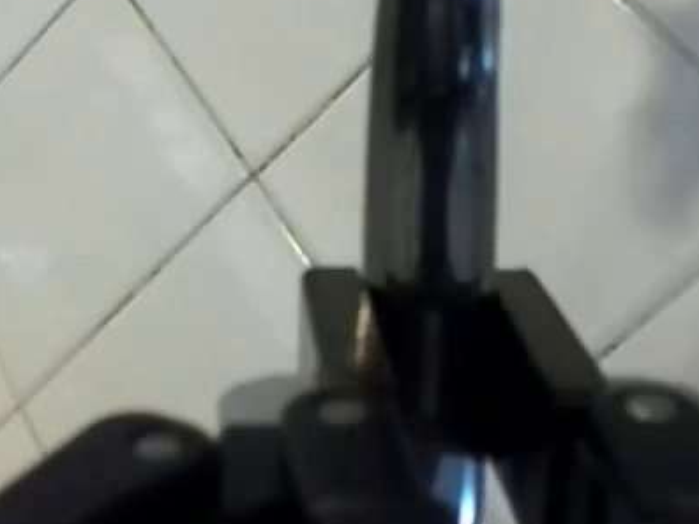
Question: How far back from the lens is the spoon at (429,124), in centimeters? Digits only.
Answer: 16.3

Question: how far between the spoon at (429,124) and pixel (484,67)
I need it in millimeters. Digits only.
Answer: 10

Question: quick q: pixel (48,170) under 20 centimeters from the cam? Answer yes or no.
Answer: no

